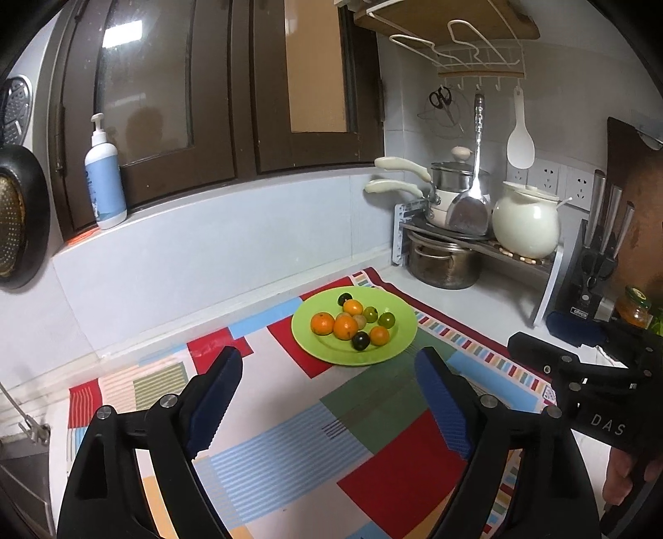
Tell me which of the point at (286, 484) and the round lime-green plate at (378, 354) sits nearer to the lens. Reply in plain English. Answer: The point at (286, 484) and the round lime-green plate at (378, 354) differ in depth, and the closer of them is the point at (286, 484).
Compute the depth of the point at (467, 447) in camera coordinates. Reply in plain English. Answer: The estimated depth of the point at (467, 447) from the camera is 2.2 inches.
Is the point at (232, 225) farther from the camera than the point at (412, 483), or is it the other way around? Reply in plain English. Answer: Between the point at (412, 483) and the point at (232, 225), the one that lies farther from the camera is the point at (232, 225).
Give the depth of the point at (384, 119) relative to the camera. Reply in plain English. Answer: From the viewpoint of this photo, the point at (384, 119) is 21.9 inches away.
